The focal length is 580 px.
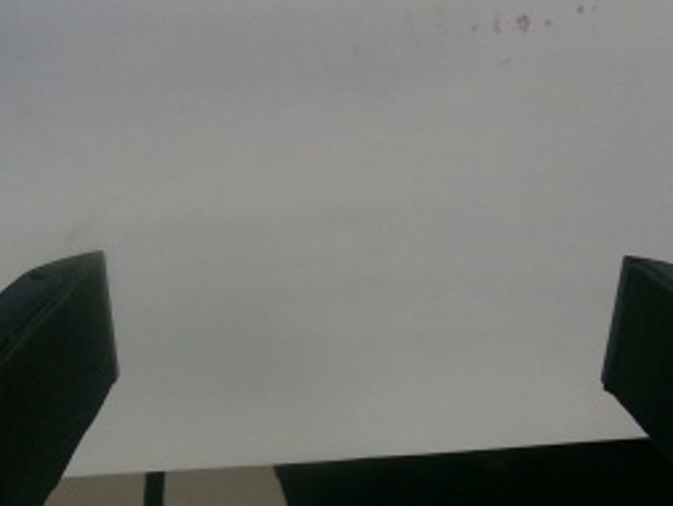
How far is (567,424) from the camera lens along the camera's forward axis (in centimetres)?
29.5

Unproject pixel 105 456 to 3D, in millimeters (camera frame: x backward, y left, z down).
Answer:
(-282, 115, 101)

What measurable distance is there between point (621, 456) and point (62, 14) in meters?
0.33

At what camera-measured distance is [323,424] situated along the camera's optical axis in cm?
28.7

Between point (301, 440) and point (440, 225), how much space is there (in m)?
0.12

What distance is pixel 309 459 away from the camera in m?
0.29

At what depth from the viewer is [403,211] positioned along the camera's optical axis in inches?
10.55

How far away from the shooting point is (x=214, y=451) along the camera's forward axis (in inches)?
11.16

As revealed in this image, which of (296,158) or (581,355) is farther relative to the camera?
(581,355)

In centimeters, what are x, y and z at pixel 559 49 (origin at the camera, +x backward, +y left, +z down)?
(-25.5, -9.7, -8.9)

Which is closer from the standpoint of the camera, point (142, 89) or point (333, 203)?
point (142, 89)

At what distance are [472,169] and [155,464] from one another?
20.9 centimetres

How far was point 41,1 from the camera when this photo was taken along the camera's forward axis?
8.97 inches

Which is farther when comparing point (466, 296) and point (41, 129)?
point (466, 296)

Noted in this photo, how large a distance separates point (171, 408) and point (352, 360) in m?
0.09

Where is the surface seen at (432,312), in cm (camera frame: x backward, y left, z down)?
(-27.9, -4.5, 2.8)

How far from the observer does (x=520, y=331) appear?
28.3 centimetres

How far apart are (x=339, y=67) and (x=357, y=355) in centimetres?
13.4

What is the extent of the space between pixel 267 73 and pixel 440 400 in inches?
6.91

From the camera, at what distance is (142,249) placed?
10.05 inches

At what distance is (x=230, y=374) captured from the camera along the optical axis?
27.6cm
